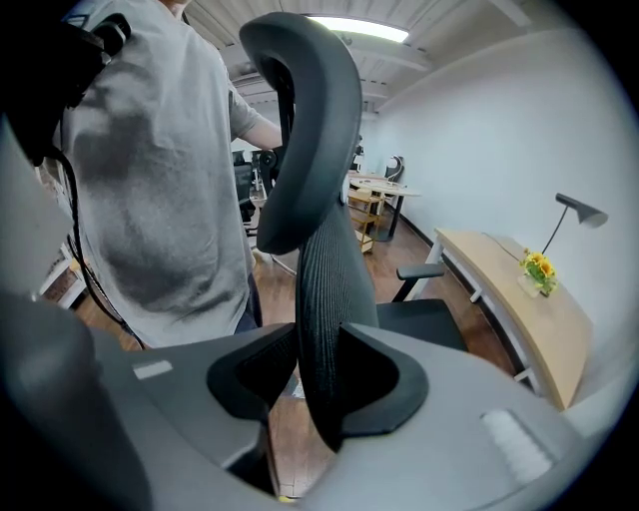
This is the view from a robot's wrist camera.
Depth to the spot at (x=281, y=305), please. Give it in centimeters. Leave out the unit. 120
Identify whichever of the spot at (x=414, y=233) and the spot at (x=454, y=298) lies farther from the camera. spot at (x=414, y=233)
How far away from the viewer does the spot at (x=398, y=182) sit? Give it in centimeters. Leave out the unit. 280
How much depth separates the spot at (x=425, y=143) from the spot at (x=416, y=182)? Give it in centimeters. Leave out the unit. 41
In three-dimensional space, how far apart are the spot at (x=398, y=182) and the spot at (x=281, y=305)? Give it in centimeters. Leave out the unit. 320
